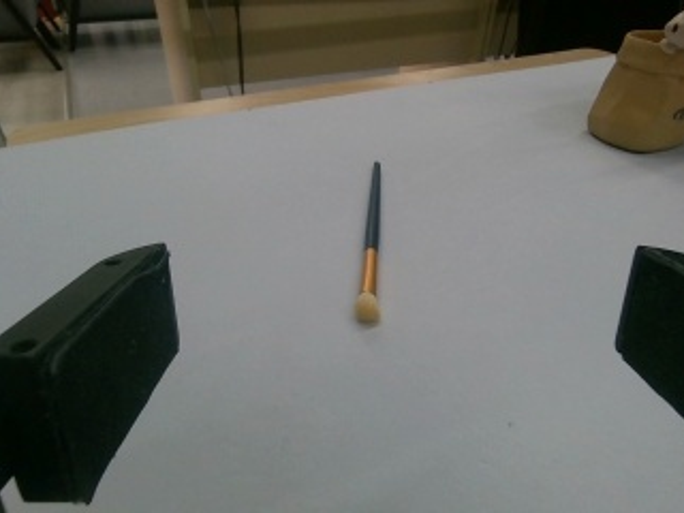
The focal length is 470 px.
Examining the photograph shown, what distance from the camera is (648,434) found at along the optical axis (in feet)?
0.554

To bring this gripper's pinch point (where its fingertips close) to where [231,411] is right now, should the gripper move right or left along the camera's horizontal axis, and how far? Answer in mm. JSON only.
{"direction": "left", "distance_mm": 53}

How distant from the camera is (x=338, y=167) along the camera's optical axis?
13.07 inches

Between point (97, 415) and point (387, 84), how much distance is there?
544 mm

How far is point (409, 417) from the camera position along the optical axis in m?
0.173

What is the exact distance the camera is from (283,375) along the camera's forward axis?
18.8cm

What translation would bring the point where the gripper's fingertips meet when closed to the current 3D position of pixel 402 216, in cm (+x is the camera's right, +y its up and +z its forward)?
(2.6, 2.6, 17.1)

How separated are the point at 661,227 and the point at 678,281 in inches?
9.83

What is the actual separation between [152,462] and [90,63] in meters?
3.404

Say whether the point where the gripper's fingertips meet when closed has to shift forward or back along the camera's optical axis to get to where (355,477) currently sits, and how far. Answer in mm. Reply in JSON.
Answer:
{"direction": "forward", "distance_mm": 44}

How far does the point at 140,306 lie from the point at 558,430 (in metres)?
0.156

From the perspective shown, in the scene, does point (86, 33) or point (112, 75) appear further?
point (86, 33)

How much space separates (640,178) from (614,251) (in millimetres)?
109

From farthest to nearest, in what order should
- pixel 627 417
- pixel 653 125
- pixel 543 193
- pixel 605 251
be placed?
1. pixel 653 125
2. pixel 543 193
3. pixel 605 251
4. pixel 627 417

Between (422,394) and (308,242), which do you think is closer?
(422,394)

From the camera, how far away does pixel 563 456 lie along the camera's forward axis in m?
0.162

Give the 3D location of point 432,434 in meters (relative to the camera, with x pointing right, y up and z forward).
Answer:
(0.033, -0.065, 0.168)

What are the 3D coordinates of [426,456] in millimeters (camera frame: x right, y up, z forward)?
(30, -70, 162)

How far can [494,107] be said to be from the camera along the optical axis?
439 mm

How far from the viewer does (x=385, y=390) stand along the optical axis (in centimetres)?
18.3

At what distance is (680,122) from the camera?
0.349 meters

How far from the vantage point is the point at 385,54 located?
5.758ft

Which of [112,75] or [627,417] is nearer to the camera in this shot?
[627,417]

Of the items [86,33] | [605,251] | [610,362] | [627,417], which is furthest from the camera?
[86,33]

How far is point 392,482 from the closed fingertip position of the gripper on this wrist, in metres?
0.085

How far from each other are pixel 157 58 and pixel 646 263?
3.402 metres

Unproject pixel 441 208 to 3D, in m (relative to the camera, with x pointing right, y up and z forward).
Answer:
(0.063, 0.030, 0.291)
